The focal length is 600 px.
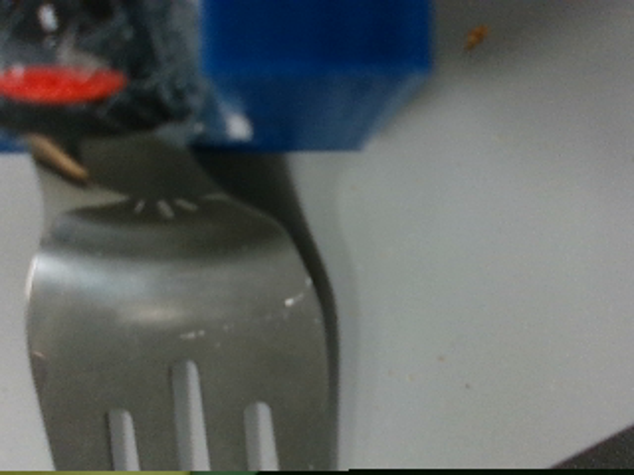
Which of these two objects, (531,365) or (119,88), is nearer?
(119,88)

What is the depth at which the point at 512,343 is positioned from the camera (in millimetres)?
97

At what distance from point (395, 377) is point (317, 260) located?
0.94 inches

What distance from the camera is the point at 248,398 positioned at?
0.095m

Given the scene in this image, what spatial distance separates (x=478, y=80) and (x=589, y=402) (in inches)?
2.24

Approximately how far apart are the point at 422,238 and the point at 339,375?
2.6 cm

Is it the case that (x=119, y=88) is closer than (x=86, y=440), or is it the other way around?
(x=119, y=88)

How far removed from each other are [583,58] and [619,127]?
0.011m

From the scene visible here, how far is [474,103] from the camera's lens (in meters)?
0.084

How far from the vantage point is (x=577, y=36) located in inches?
3.22

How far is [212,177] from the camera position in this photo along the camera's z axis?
8.5 centimetres

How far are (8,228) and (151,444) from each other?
0.131ft

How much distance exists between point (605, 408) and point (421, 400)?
0.031 metres

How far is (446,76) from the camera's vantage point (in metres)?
0.083

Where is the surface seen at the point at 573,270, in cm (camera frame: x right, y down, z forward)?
(3.8, 0.5, 9.3)

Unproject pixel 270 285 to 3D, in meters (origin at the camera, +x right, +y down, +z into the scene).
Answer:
(-0.008, 0.007, 0.088)

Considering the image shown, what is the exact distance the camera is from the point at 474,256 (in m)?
0.092

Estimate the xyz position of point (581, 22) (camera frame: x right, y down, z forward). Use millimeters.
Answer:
(34, -28, 81)

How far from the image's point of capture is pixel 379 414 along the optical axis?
0.327ft

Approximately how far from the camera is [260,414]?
96 mm
